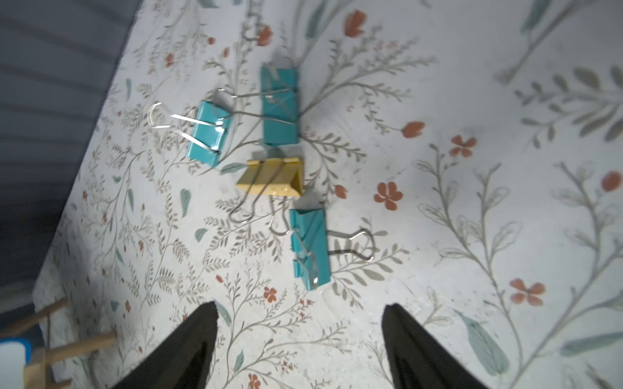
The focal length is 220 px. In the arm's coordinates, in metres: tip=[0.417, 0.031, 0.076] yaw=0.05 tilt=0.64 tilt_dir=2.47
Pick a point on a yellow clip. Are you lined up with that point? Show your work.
Yellow clip: pixel (273, 181)
Spot straight below the gripper: (350, 262)
Gap right in the picture: about -0.050 m
Gap up in the picture: about 0.053 m
Picture right, in the arm's axes = (cos(yaw), sin(yaw)) = (cos(0.05), sin(0.05)) = (0.999, 0.050)
Picture up, in the arm's axes = (-sin(yaw), cos(yaw)) = (-0.050, 0.999)
Move = gap right * picture right + gap up * picture up = -0.050 * (0.999, 0.050) + 0.053 * (-0.050, 0.999) = (-0.053, 0.050) m
New position = tip + move = (0.417, 0.031) + (-0.053, 0.050) = (0.364, 0.081) m
Distance to move = sqrt((-0.053)^2 + 0.050^2) = 0.073 m
Lined up (within 0.02 m)? 0.073 >= 0.02, so no
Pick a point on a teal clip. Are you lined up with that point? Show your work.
Teal clip: pixel (308, 247)
Spot straight below the gripper: (350, 262)
Gap right in the picture: about -0.025 m
Gap up in the picture: about 0.010 m
Picture right, in the arm's axes = (cos(yaw), sin(yaw)) = (cos(0.05), sin(0.05)) = (0.999, 0.050)
Picture up, in the arm's axes = (-sin(yaw), cos(yaw)) = (-0.050, 0.999)
Move = gap right * picture right + gap up * picture up = -0.025 * (0.999, 0.050) + 0.010 * (-0.050, 0.999) = (-0.025, 0.009) m
New position = tip + move = (0.417, 0.031) + (-0.025, 0.009) = (0.392, 0.040) m
Distance to move = sqrt((-0.025)^2 + 0.009^2) = 0.027 m
Lined up (within 0.02 m)? 0.027 >= 0.02, so no
